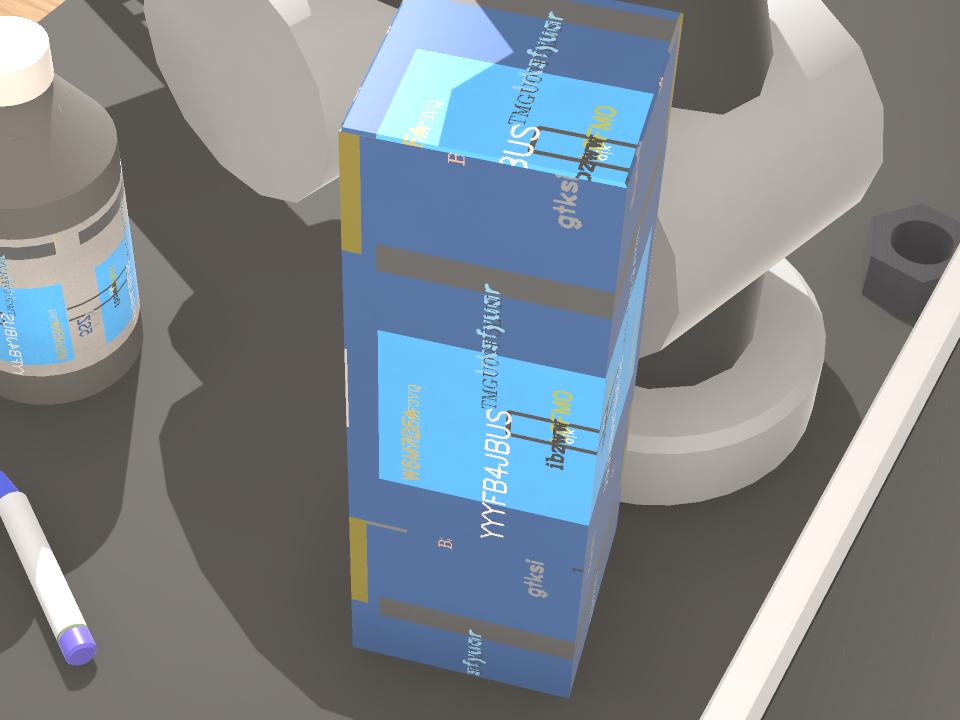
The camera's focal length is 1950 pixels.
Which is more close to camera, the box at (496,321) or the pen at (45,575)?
The box, I think.
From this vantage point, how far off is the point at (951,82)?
Roughly 84.1 cm from the viewpoint.
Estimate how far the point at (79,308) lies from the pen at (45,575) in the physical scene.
Looks like 9.5 cm.
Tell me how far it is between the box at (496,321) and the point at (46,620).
Around 21.5 cm, point to point.
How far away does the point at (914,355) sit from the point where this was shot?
43.9 cm or so.
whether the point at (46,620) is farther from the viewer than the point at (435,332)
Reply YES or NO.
YES.
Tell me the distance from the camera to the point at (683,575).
The depth is 65.4 cm.
